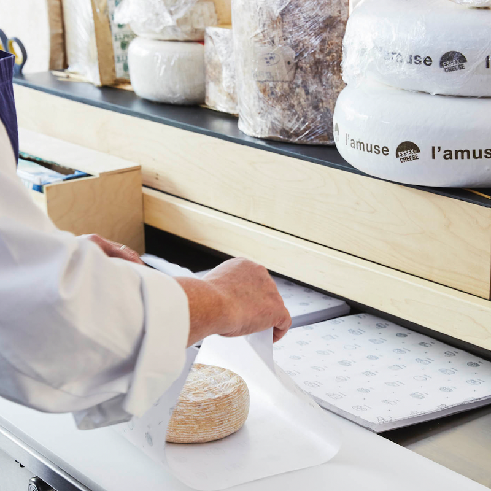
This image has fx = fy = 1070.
(1) Is the round white cheese at pixel (208,405) small enough across to fit a 0.2 m opening? Write 1 for yes and 0 for no.
Solution: 1
(2) From where this photo was taken, how far away is the stack of paper at pixel (306,303)? Tell me briefly.
Solution: Roughly 1.88 m.
(3) depth from camera for the round white cheese at pixel (208,405)
Tell me briefly.
Solution: Its depth is about 1.47 m.
(4) How far back from the lens is the wooden crate at pixel (90,193)? Answer in a sentence.
Solution: The camera is 2.04 m from the wooden crate at pixel (90,193).
(5) Work out how far the stack of paper at pixel (306,303) is from the round white cheese at pixel (208,405). Tell me briefly.
Solution: About 0.46 m, straight-line.
